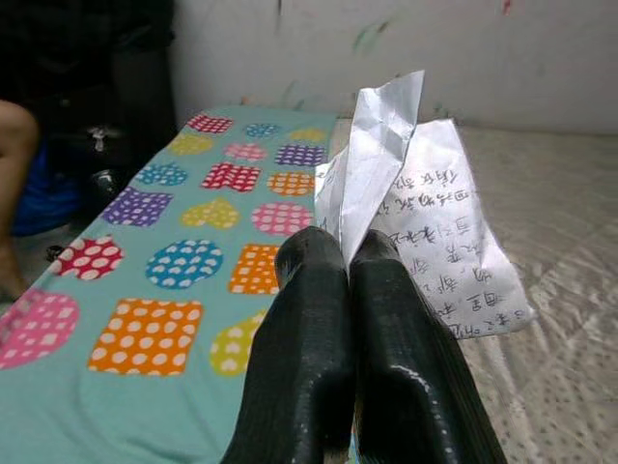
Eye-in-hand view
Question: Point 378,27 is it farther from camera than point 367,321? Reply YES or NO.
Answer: YES.

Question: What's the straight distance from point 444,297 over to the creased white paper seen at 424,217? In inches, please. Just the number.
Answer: 0.9

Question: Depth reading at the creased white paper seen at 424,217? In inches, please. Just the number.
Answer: 4.5

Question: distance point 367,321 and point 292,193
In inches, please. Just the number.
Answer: 33.6

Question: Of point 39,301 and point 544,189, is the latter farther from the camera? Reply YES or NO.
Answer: YES.

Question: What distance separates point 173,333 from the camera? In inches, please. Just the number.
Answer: 21.9

